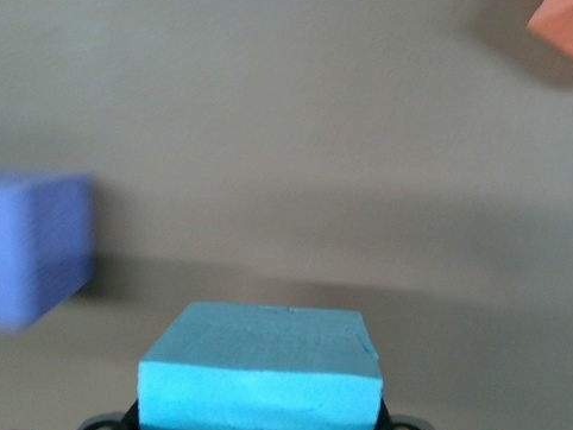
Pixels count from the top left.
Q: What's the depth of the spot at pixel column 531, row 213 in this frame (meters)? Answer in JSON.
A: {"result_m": 0.241}
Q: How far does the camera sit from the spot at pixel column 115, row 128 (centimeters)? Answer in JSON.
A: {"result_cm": 24.2}
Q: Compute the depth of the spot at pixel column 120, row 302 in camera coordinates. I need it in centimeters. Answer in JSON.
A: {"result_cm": 26.1}
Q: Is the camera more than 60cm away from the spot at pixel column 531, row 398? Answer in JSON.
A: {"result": false}
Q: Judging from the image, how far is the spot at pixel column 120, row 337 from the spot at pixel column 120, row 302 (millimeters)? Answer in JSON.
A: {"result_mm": 22}
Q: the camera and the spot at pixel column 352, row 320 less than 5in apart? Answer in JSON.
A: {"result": false}
